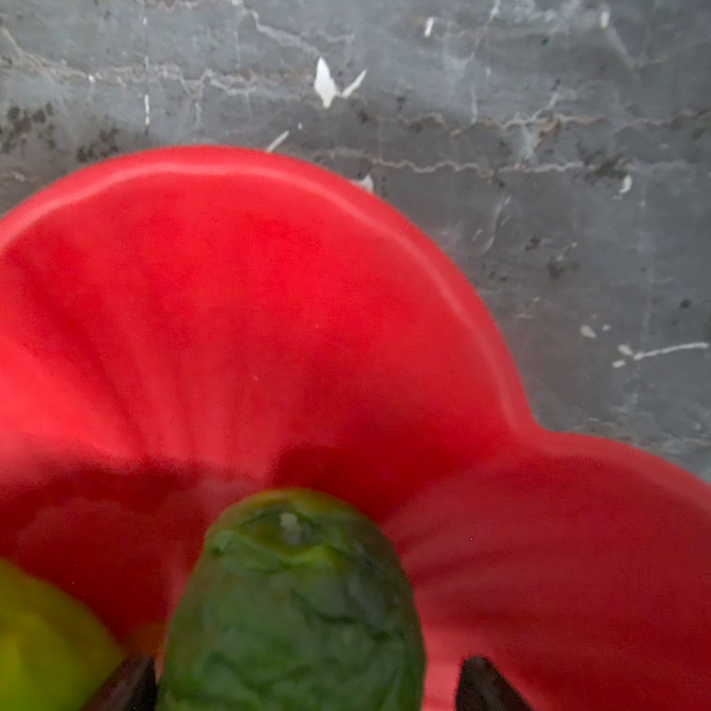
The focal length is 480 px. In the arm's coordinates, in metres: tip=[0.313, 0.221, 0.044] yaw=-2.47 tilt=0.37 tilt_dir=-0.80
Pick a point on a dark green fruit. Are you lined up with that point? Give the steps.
Dark green fruit: pixel (290, 643)
Going straight down, the gripper lands at: (303, 676)
Error right in the picture: about -0.003 m
Error up in the picture: about 0.016 m
Picture right, in the arm's axes = (cos(yaw), sin(yaw)) = (cos(-2.47), sin(-2.47)) = (-0.783, -0.622)
Picture up, in the arm's axes = (-sin(yaw), cos(yaw)) = (0.622, -0.783)
Move = error right * picture right + error up * picture up = -0.003 * (-0.783, -0.622) + 0.016 * (0.622, -0.783) = (0.012, -0.011) m
Target = tip + move = (0.313, 0.221) + (0.012, -0.011) = (0.325, 0.210) m
Distance to move = sqrt(0.012^2 + (-0.011)^2) = 0.016 m
Lined up (within 0.02 m)? 0.016 < 0.02, so yes
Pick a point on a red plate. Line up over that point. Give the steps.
Red plate: pixel (246, 222)
Going straight down, the gripper lands at: (303, 676)
Error right in the picture: about -0.009 m
Error up in the picture: about 0.079 m
Picture right, in the arm's axes = (cos(yaw), sin(yaw)) = (cos(-2.47), sin(-2.47)) = (-0.783, -0.622)
Picture up, in the arm's axes = (-sin(yaw), cos(yaw)) = (0.622, -0.783)
Move = error right * picture right + error up * picture up = -0.009 * (-0.783, -0.622) + 0.079 * (0.622, -0.783) = (0.056, -0.056) m
Target = tip + move = (0.313, 0.221) + (0.056, -0.056) = (0.369, 0.165) m
Distance to move = sqrt(0.056^2 + (-0.056)^2) = 0.079 m
Lined up before the move (within 0.02 m)? 0.079 >= 0.02, so no
